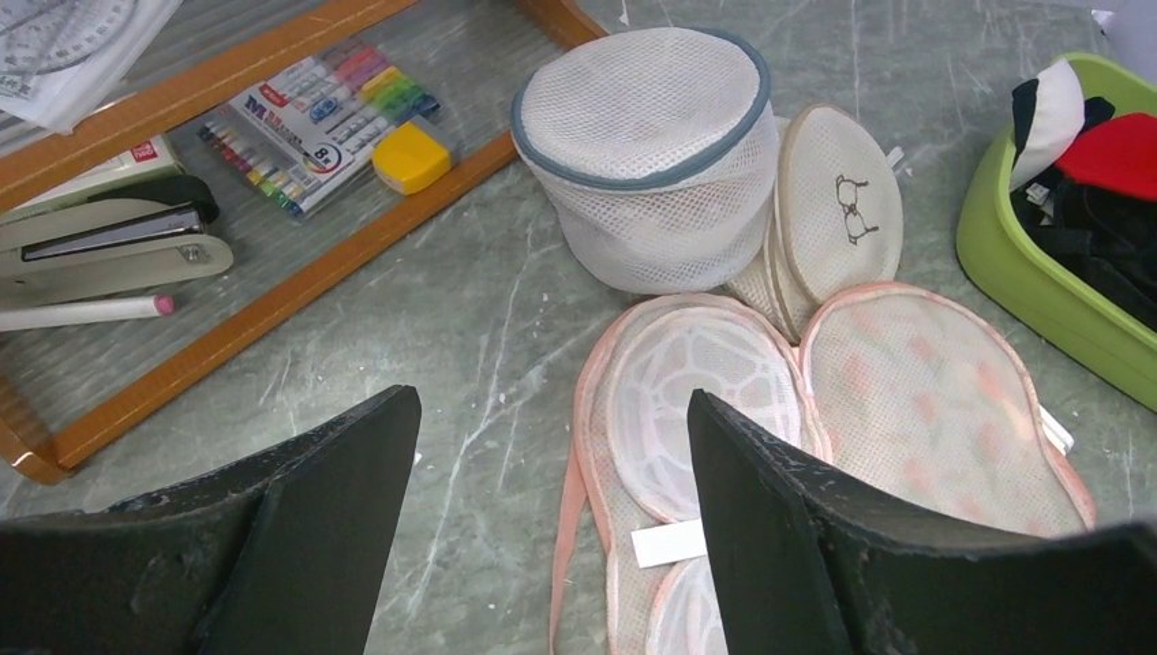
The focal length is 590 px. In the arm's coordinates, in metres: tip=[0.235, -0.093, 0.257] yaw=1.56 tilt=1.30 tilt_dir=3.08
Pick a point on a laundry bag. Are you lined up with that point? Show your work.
Laundry bag: at (644, 119)
Where the gripper would land if lowered straight down: (494, 509)
Gap right in the picture ~ 0.073 m
Gap up in the picture ~ 0.230 m
Picture right, in the arm's axes = (cos(yaw), sin(yaw)) = (cos(1.56), sin(1.56)) = (0.011, 1.000)
Picture up, in the arm's axes = (-sin(yaw), cos(yaw)) = (-1.000, 0.011)
Move = gap right * picture right + gap up * picture up = 0.073 * (0.011, 1.000) + 0.230 * (-1.000, 0.011) = (-0.229, 0.076) m
Target = tip + move = (0.235, -0.093) + (-0.229, 0.076) = (0.006, -0.017) m
Length of the move = sqrt((-0.229)**2 + 0.076**2) = 0.241 m
Lined up (within 0.02 m)? 0.241 >= 0.02, so no
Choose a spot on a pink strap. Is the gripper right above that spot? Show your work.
Pink strap: at (572, 485)
Where the gripper would land if lowered straight down: (494, 509)
Gap right in the picture ~ 0.050 m
Gap up in the picture ~ 0.017 m
Picture right, in the arm's axes = (cos(yaw), sin(yaw)) = (cos(1.56), sin(1.56)) = (0.011, 1.000)
Picture up, in the arm's axes = (-sin(yaw), cos(yaw)) = (-1.000, 0.011)
Move = gap right * picture right + gap up * picture up = 0.050 * (0.011, 1.000) + 0.017 * (-1.000, 0.011) = (-0.016, 0.050) m
Target = tip + move = (0.235, -0.093) + (-0.016, 0.050) = (0.219, -0.043) m
Length of the move = sqrt((-0.016)**2 + 0.050**2) = 0.052 m
Lined up (within 0.02 m)? 0.052 >= 0.02, so no
